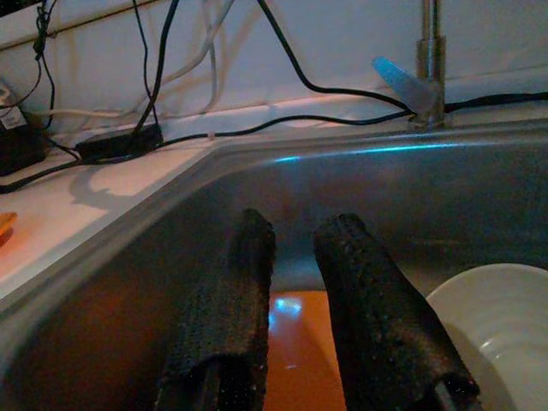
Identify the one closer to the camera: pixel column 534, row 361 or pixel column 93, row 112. pixel column 534, row 361
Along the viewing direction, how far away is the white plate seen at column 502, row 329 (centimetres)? approx. 25.8 centimeters
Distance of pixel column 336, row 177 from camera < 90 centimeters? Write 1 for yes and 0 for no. 1
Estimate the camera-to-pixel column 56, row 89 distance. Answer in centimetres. approx. 58.5 centimeters
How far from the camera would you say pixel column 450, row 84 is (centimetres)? approx. 38.0 centimeters
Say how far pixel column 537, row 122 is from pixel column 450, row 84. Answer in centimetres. approx. 10.0 centimeters
